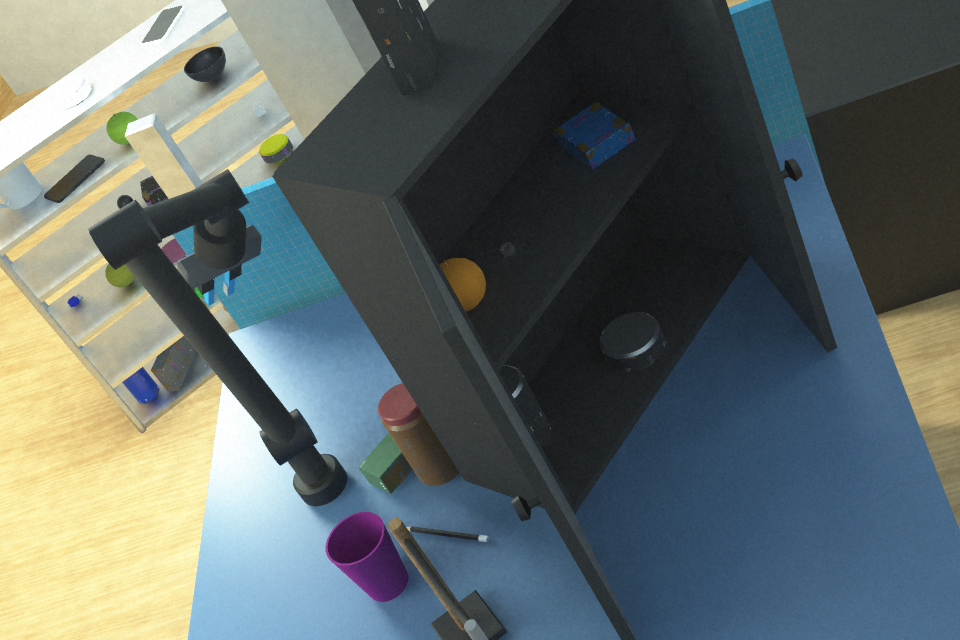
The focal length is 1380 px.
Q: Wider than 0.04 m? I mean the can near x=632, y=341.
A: yes
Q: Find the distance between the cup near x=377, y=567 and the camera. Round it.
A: 1.7 m
